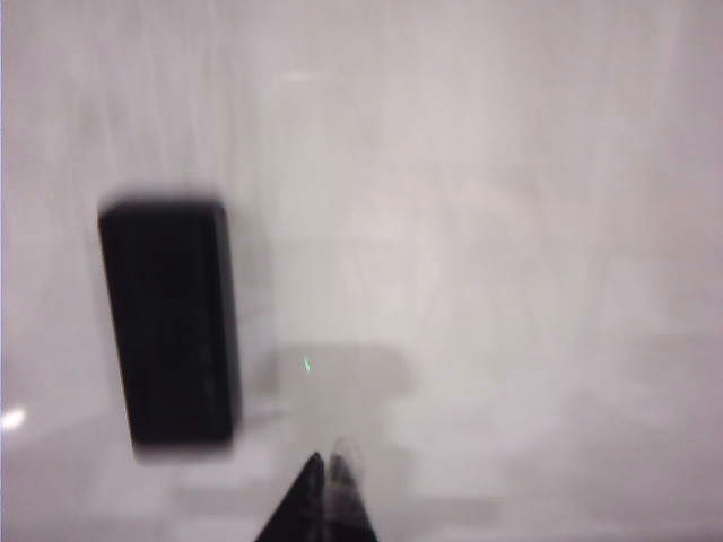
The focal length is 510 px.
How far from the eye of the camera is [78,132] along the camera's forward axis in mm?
228

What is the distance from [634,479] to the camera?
0.311 metres

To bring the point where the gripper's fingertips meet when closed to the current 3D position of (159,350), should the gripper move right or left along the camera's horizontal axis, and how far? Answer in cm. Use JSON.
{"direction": "left", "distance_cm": 8.8}

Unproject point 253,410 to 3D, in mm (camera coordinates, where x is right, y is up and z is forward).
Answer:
(-63, -77, 282)

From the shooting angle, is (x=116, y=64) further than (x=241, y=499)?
No

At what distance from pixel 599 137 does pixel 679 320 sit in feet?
0.365

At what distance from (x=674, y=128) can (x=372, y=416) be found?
209mm

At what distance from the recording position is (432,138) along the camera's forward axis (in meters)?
0.237

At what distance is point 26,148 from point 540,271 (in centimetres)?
24.8

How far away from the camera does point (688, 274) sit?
0.266 m

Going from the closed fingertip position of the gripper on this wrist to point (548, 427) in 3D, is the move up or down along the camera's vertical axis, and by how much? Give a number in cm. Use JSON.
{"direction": "down", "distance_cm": 4.5}

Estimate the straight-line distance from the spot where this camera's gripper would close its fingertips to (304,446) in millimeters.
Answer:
191

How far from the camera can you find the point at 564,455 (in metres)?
0.302

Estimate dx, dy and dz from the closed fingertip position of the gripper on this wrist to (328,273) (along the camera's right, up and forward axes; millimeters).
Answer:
(-11, 43, 146)

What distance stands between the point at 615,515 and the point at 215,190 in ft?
0.997

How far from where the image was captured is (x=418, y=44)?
22.3 cm

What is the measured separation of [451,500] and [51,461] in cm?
23.0

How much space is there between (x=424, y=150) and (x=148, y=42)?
0.127 m

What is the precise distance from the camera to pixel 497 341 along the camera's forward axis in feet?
0.901

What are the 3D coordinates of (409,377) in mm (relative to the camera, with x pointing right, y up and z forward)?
(22, -58, 280)

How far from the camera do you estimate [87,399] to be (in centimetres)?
27.5

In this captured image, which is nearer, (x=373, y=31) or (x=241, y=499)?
(x=373, y=31)

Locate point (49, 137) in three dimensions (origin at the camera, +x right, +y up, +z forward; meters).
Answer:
(-0.141, 0.059, 0.228)

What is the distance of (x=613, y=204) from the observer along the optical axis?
0.826 feet
